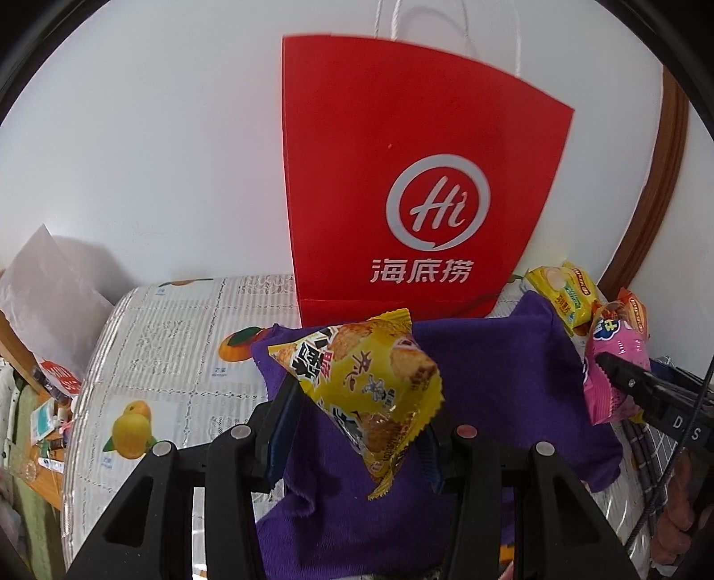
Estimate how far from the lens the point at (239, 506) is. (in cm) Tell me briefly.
Somewhere near 4.7 cm.
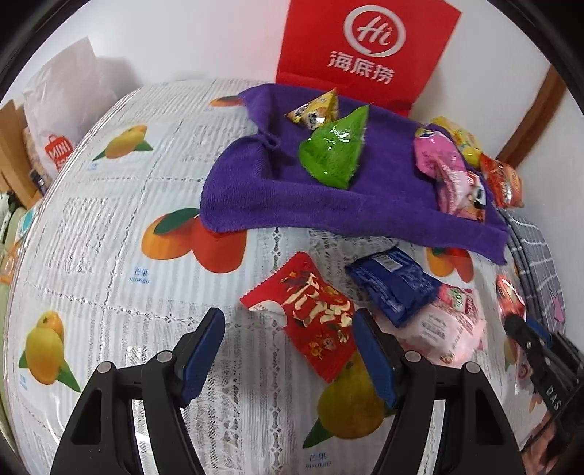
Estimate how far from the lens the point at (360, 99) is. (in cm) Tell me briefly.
Somewhere near 26.5 cm.
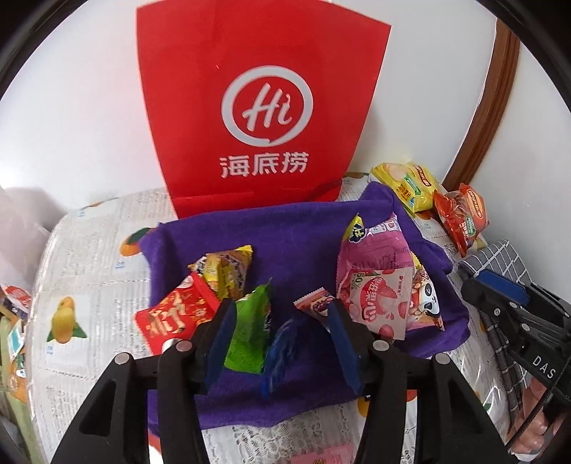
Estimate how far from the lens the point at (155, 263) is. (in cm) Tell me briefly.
Somewhere near 19.8 cm.
